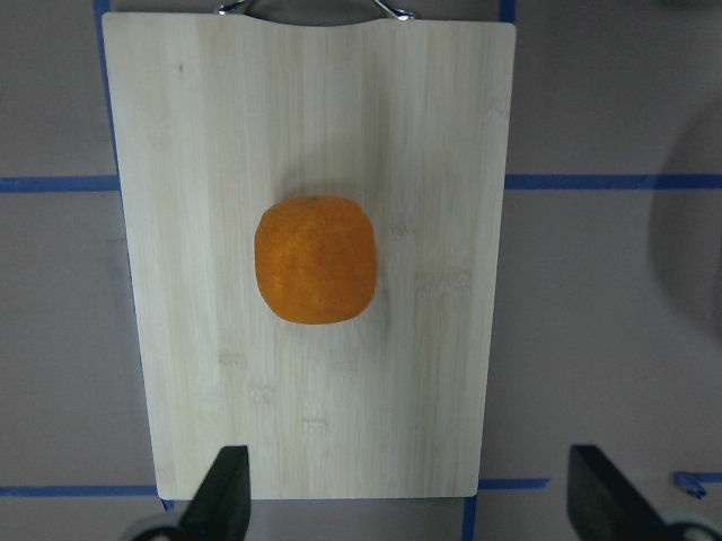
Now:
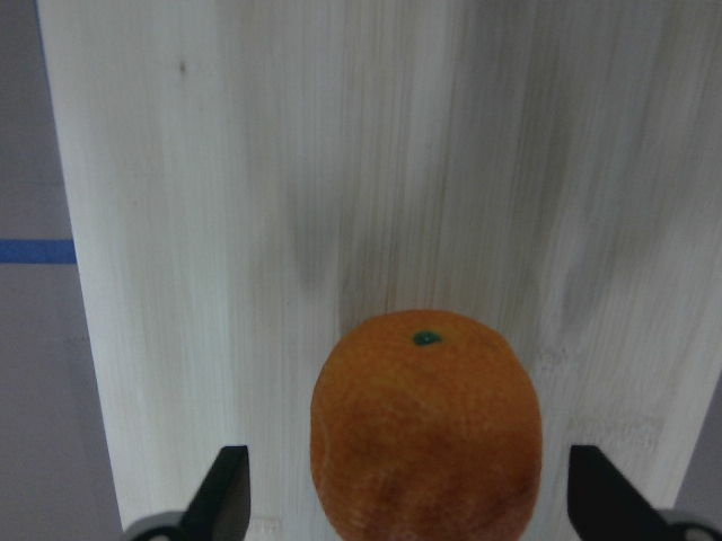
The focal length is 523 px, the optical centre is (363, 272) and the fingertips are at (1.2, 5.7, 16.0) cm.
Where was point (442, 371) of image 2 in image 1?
[317, 206]
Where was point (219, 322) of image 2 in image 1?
[203, 217]
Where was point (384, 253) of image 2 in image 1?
[296, 169]
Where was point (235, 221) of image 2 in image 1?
[211, 154]
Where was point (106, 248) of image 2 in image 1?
[138, 174]
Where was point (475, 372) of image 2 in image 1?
[334, 208]
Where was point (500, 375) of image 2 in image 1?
[349, 212]
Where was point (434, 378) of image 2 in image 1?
[312, 208]
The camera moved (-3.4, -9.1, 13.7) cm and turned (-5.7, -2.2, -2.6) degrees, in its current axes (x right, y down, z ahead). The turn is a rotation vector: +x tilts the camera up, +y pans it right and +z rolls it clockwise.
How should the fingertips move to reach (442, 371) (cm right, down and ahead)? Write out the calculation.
In image 1: (317, 206)
Lens distortion: small
Corrected for the turn = (317, 206) rotated by (5.7, 2.2, 2.6) degrees = (341, 151)
Shift in y = 151 − 371 = -220 px
Pixels from centre = 151 − 272 = -121 px
Depth = (focal length × move down − pixels from centre × move ahead) ÷ shift = (523 × (-9.1) − (-121) × 13.7) ÷ (-220) = (-4759.3 − (-1657.7)) ÷ (-220) = -3101.6 ÷ (-220) = 14.1 cm
Right of the camera = (x − centre x) × depth ÷ focal length = (442 − 363) × 14.1 ÷ 523 = 2.1 cm
Down from the camera = (y − centre y) × depth ÷ focal length = (371 − 272) × 14.1 ÷ 523 = 2.7 cm
Offset = (right, down, depth) − fingertips = (2.1, 2.7, 14.1) − (1.2, 5.7, 16.0) = (0.9, -3.0, -1.9) cm
Between the fingers? no
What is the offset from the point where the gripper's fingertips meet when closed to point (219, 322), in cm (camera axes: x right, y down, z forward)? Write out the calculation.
In image 1: (203, 217)
Lens distortion: small
Corrected for the turn = (203, 217) rotated by (5.7, 2.2, 2.6) degrees = (226, 158)
Shift in y = 158 − 322 = -164 px
Pixels from centre = 158 − 272 = -114 px
Depth = (focal length × move down − pixels from centre × move ahead) ÷ shift = (523 × (-9.1) − (-114) × 13.7) ÷ (-164) = (-4759.3 − (-1561.8)) ÷ (-164) = -3197.5 ÷ (-164) = 19.5 cm
Right of the camera = (x − centre x) × depth ÷ focal length = (219 − 363) × 19.5 ÷ 523 = -5.4 cm
Down from the camera = (y − centre y) × depth ÷ focal length = (322 − 272) × 19.5 ÷ 523 = 1.9 cm
Offset = (right, down, depth) − fingertips = (-5.4, 1.9, 19.5) − (1.2, 5.7, 16.0) = (-6.6, -3.8, 3.5) cm
Between the fingers? no
